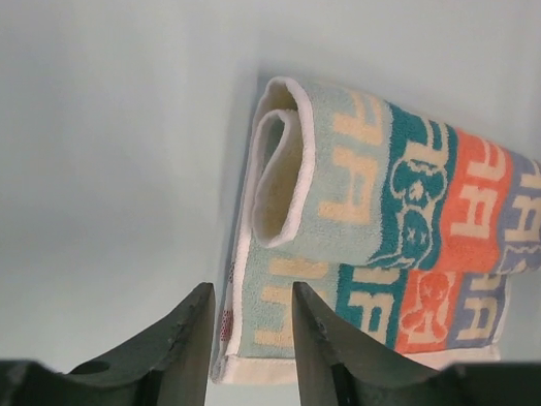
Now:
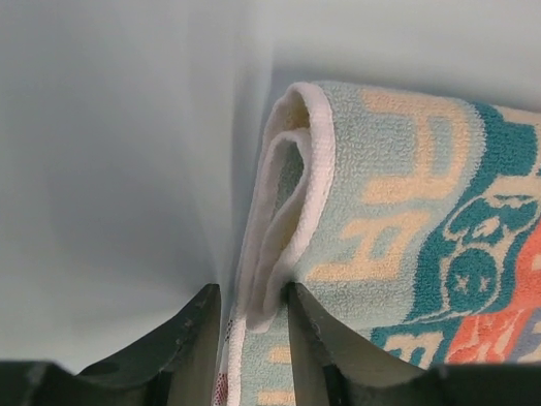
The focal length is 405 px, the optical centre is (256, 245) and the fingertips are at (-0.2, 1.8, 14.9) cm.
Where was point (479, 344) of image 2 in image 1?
[423, 310]
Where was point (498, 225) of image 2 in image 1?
[422, 191]
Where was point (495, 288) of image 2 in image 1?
[429, 242]
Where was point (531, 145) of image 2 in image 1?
[421, 124]
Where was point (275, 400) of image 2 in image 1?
[267, 340]
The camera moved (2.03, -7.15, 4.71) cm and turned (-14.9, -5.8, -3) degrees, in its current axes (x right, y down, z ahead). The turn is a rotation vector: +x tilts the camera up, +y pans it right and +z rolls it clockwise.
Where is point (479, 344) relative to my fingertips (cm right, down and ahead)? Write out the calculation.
In image 1: (423, 310)
Lens distortion: small
Without the rotation = (423, 310) rotated by (14.9, 5.8, 3) degrees = (470, 215)
Disparity in y = 215 - 344 = -129 px
Pixels from centre = 215 - 245 = -30 px
Depth = (focal length * move down - pixels from centre * move ahead) / disparity = (405 * (-7.15) - (-30) * 4.71) / (-129) = (-2895.75 - (-141.3)) / (-129) = -2754.45 / (-129) = 21.4 cm
Right of the camera = (x - centre x) * depth / focal length = (479 - 256) * 21.4 / 405 = 11.8 cm
Down from the camera = (y - centre y) * depth / focal length = (344 - 245) * 21.4 / 405 = 5.2 cm
From the fingertips = (right, down, depth) - fingertips = (11.8, 5.2, 21.4) - (-0.2, 1.8, 14.9) = (12.0, 3.4, 6.5) cm
Between the fingers? no
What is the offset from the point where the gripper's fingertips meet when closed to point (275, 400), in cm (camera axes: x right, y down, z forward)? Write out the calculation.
In image 1: (267, 340)
Lens distortion: small
Without the rotation = (267, 340) rotated by (14.9, 5.8, 3) degrees = (305, 235)
Disparity in y = 235 - 400 = -165 px
Pixels from centre = 235 - 245 = -10 px
Depth = (focal length * move down - pixels from centre * move ahead) / disparity = (405 * (-7.15) - (-10) * 4.71) / (-165) = (-2895.75 - (-47.1)) / (-165) = -2848.65 / (-165) = 17.3 cm
Right of the camera = (x - centre x) * depth / focal length = (275 - 256) * 17.3 / 405 = 0.8 cm
Down from the camera = (y - centre y) * depth / focal length = (400 - 245) * 17.3 / 405 = 6.6 cm
From the fingertips = (right, down, depth) - fingertips = (0.8, 6.6, 17.3) - (-0.2, 1.8, 14.9) = (1.0, 4.8, 2.4) cm
Between the fingers? no
